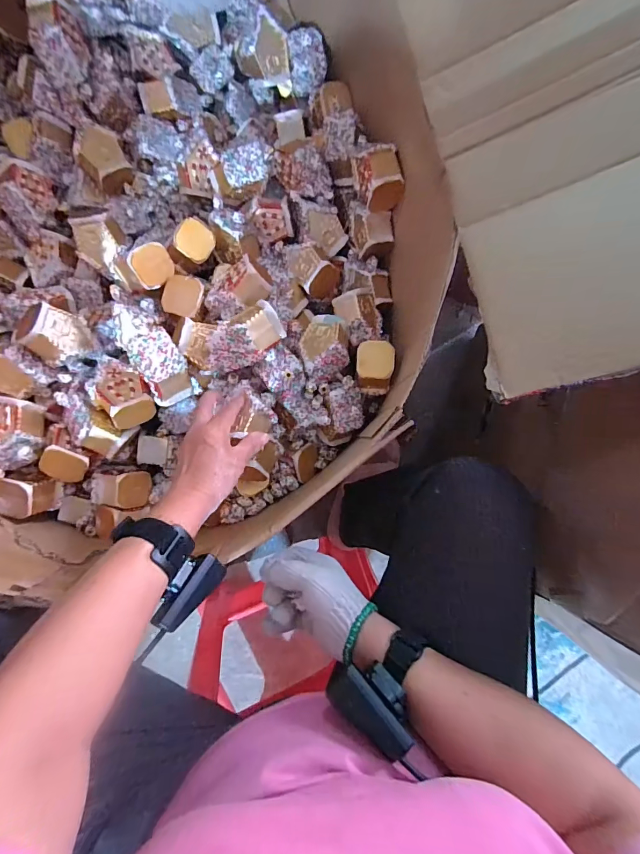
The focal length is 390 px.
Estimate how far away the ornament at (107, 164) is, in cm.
55.7
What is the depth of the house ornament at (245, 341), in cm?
45.0
